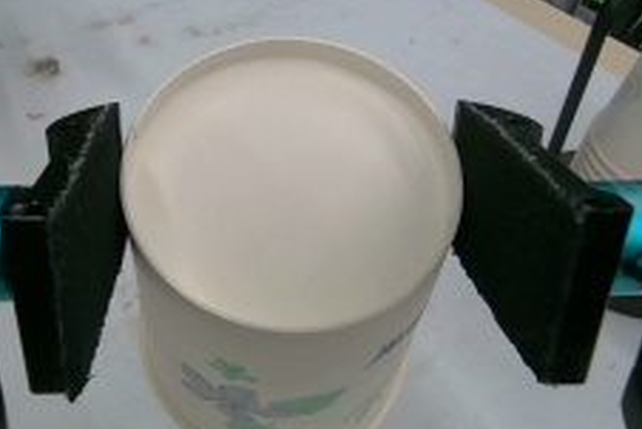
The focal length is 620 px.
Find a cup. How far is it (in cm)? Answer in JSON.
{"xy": [291, 163], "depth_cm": 9.8}
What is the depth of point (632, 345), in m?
0.27
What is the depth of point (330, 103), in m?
0.10
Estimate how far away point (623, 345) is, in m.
0.27
